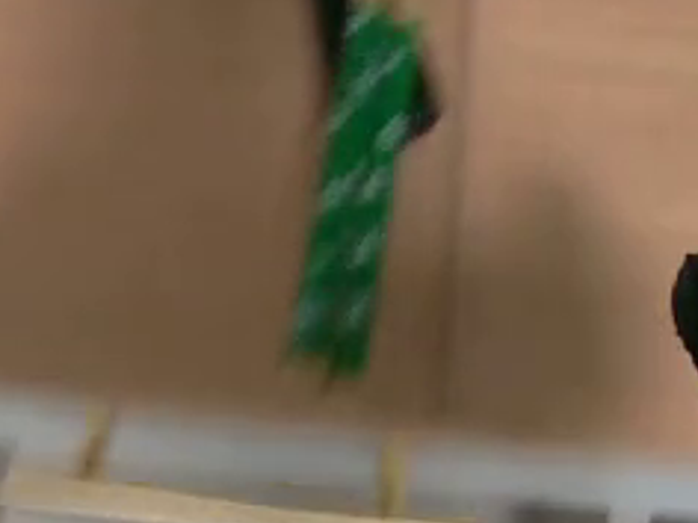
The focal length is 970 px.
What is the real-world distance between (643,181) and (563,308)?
0.03 metres

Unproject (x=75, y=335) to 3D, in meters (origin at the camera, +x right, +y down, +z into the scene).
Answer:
(-0.056, 0.015, 0.195)

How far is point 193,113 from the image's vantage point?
0.21 meters

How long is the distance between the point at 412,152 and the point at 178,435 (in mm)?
78

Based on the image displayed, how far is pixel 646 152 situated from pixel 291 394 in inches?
3.65

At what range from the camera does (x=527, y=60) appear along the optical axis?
22.4 cm

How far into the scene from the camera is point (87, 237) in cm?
20.2

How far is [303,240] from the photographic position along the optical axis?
204 mm

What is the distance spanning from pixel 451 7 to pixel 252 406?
0.10 m

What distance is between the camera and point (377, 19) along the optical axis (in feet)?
0.69

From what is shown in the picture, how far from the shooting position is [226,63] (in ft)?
0.72

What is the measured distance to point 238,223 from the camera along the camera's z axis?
0.20m

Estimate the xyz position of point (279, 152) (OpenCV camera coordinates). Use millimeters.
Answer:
(-16, -24, 211)

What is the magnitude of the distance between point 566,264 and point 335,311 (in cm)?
5.1

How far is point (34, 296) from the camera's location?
0.20 metres

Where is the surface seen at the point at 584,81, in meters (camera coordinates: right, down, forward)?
(0.051, -0.040, 0.223)

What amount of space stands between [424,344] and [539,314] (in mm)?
24

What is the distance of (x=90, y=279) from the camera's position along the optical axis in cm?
19.9
